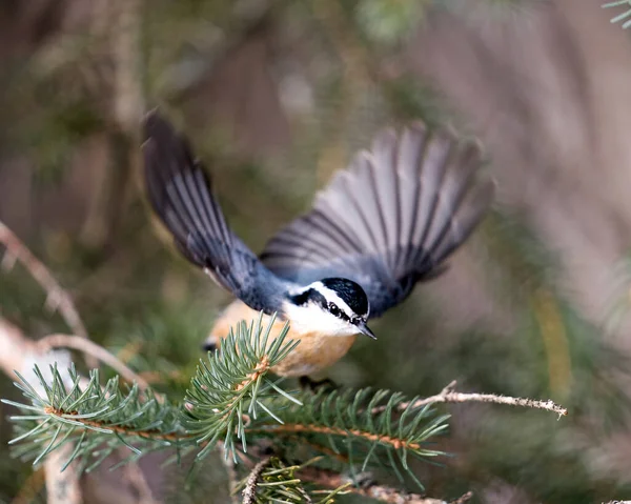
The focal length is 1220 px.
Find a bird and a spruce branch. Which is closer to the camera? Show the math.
Bird: pixel (328, 239), depth ≈ 40.2 cm
Spruce branch: pixel (362, 426), depth ≈ 32.1 cm
Depths: 32.1 < 40.2
Closer: spruce branch
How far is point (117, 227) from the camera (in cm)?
51.3
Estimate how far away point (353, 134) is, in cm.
46.0
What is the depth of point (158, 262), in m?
0.512
